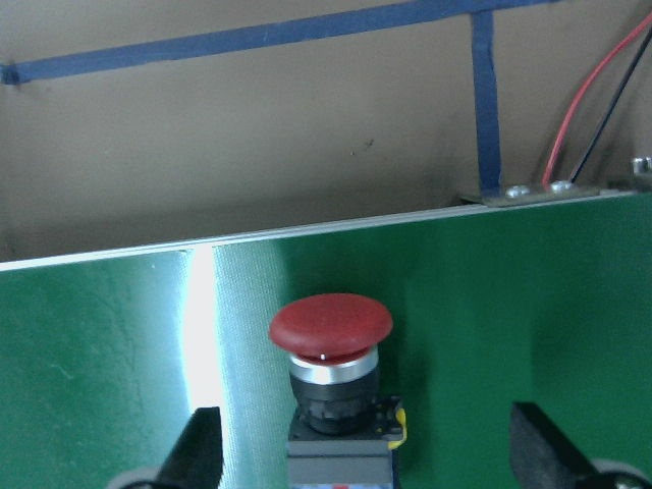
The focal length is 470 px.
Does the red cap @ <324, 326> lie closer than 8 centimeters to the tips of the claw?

yes

